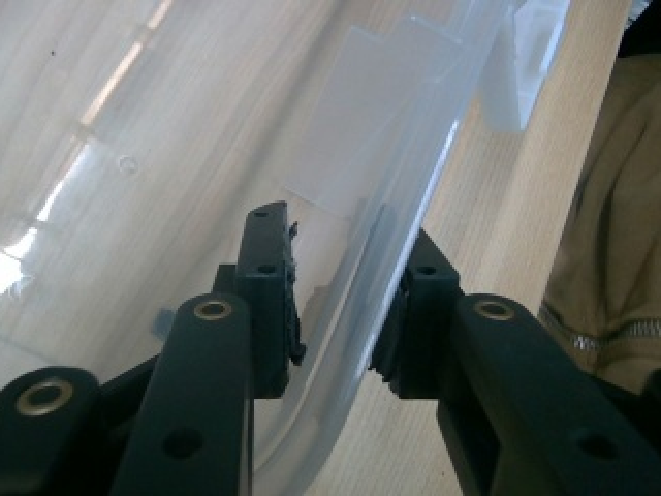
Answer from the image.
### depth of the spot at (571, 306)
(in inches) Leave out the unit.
8.3

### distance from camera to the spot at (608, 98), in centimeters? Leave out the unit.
27.0

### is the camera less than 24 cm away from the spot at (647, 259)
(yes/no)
yes

